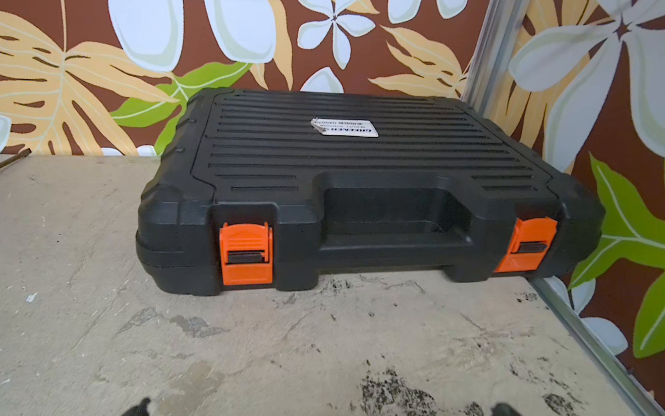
1. Which of the spot at 450,180 and the spot at 287,197 is at the front, depth-wise?
Closer: the spot at 287,197
2. Estimate the real-world distance between the black case at 358,179 and the spot at 15,383. Round it.
Straight line: 26 cm.
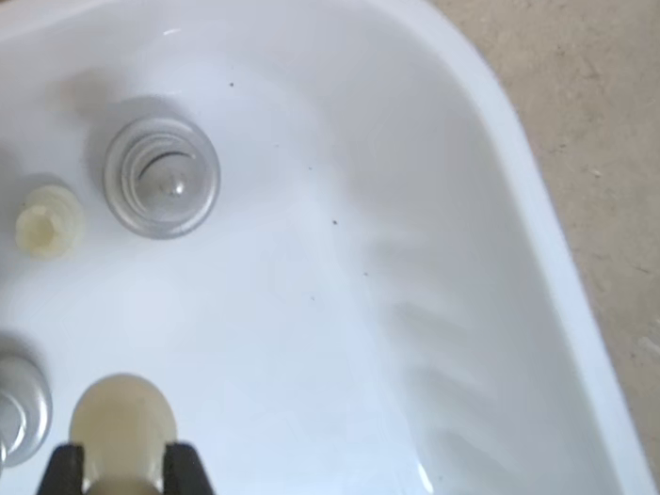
3. Which of the storage box at 454,116 and the spot at 321,135 is at the front, depth-wise?
Closer: the storage box at 454,116
4. Estimate the real-world distance between the storage box at 454,116 and the spot at 8,318. Round it.
Straight line: 11 cm.
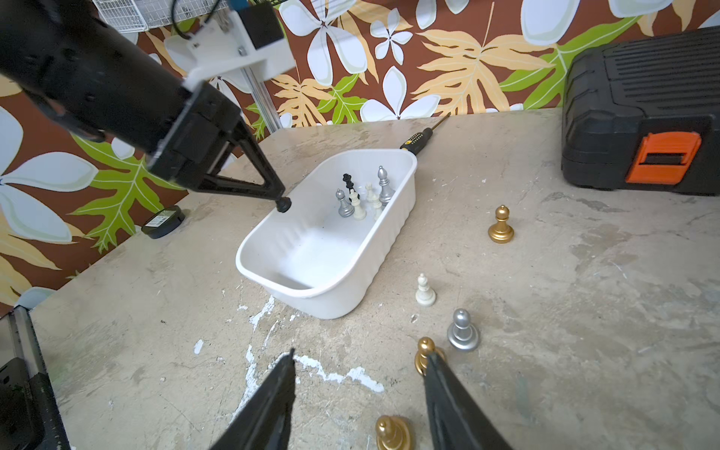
5. Which of the spot at 507,377 and the spot at 89,16 is at the front, depth-wise?
Closer: the spot at 89,16
6. Estimate the real-world distance between the black round puck at 162,222 and the spot at 111,399. Round it.
Straight line: 34 cm.
